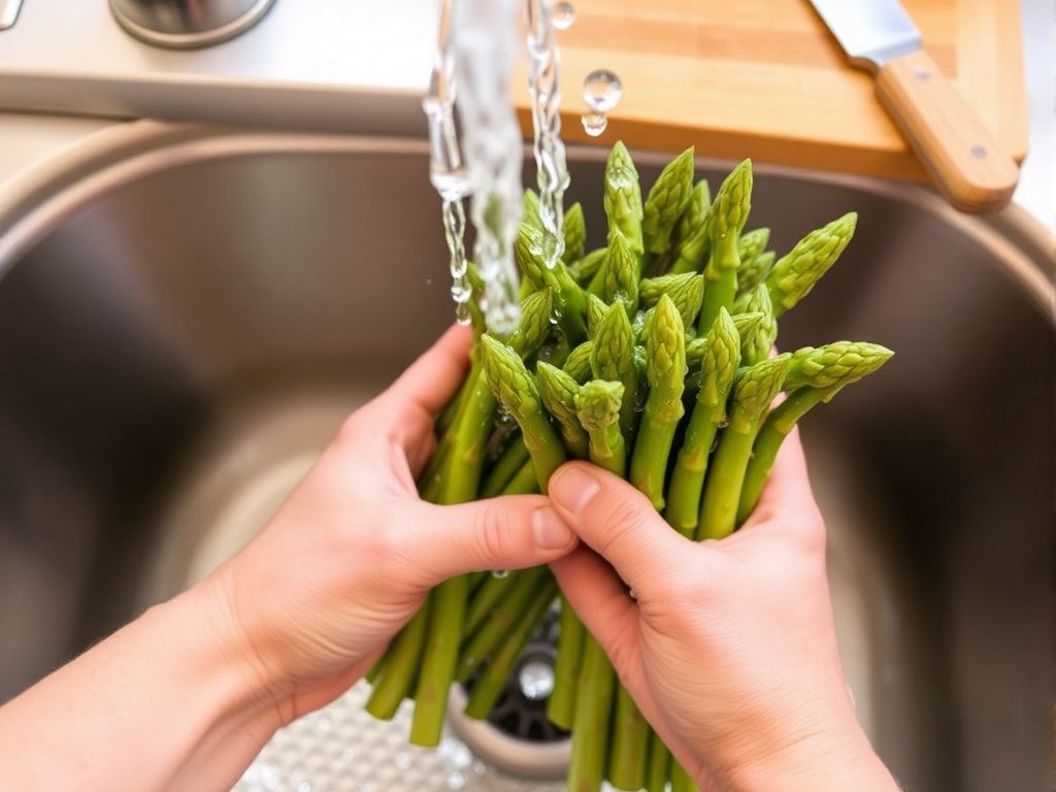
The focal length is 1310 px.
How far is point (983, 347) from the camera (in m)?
0.68
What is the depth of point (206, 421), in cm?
76.3
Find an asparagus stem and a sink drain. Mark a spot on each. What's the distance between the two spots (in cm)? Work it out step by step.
Asparagus stem: at (660, 400), depth ≈ 52.3 cm
Sink drain: at (520, 716), depth ≈ 70.5 cm
Offset in the image plane ≈ 18.0 cm
Depth offset = 70.5 - 52.3 = 18.2 cm
Distance = √(offset in the image plane² + depth offset²) = √(18.0² + 18.2²) = 25.6 cm
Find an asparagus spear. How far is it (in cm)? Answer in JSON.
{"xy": [702, 425], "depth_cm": 54.2}
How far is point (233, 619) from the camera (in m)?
0.58
